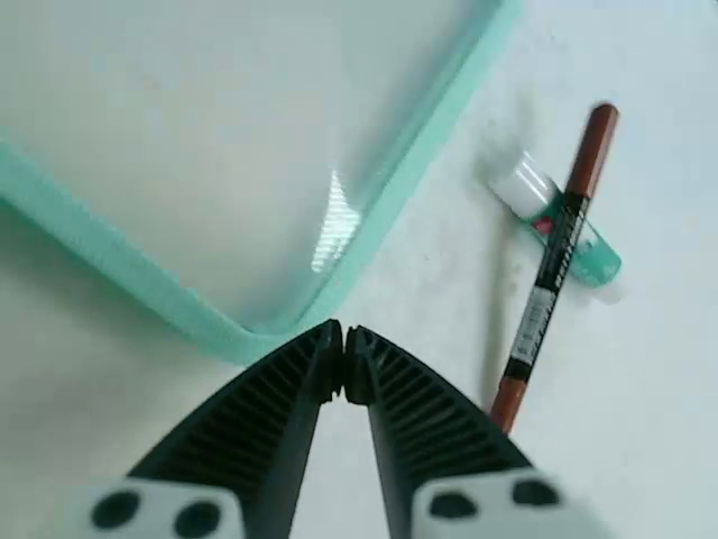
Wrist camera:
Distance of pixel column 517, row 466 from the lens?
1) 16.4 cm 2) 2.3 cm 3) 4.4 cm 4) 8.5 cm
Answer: 4) 8.5 cm
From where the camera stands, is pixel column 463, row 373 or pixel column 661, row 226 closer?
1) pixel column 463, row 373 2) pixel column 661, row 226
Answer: 1) pixel column 463, row 373
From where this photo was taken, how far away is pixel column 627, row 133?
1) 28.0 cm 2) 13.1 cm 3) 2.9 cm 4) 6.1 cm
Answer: 1) 28.0 cm
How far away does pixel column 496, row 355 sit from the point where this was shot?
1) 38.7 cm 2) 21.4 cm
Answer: 2) 21.4 cm
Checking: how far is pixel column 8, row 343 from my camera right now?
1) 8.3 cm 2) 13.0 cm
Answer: 2) 13.0 cm
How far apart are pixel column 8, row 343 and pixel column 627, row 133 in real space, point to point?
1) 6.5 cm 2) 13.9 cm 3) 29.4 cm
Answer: 3) 29.4 cm
